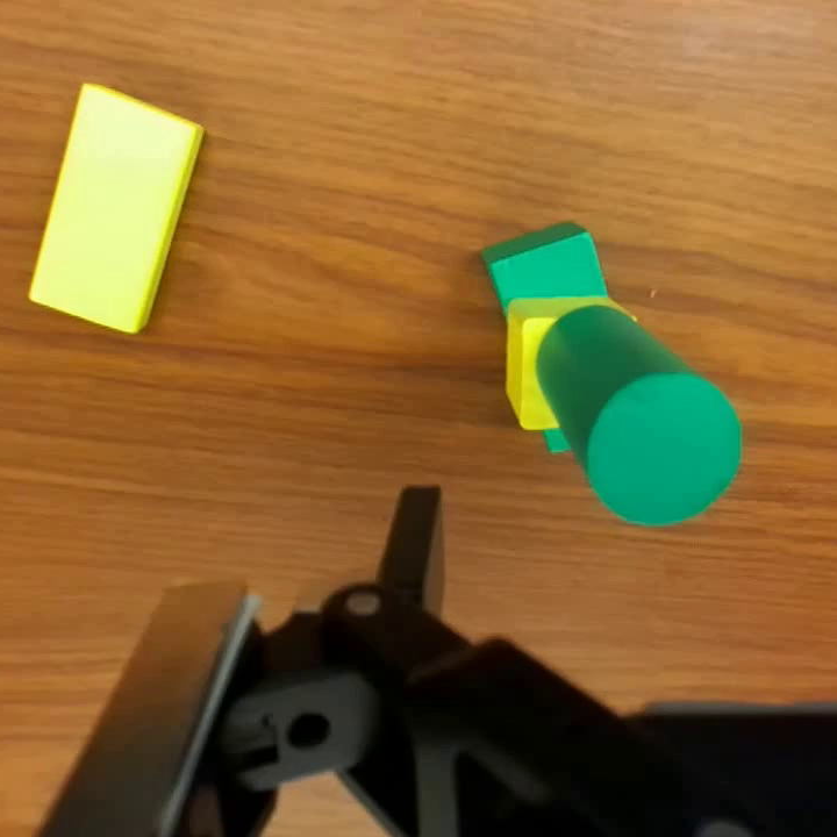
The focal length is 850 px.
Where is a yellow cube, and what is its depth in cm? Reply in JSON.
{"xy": [530, 312], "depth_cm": 21.1}
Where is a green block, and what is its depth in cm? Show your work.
Location: (541, 265)
Opposite edges: (493, 284), (596, 255)
Size in pixels = sqrt((596 - 493)^2 + (284 - 255)^2) = 107 px
True size: about 2.9 cm
Depth = focal length * true size / size in pixels = 850 * 2.9 / 107 = 23.0 cm
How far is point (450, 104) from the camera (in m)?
0.240
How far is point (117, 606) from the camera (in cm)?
27.6
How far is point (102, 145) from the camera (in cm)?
22.0
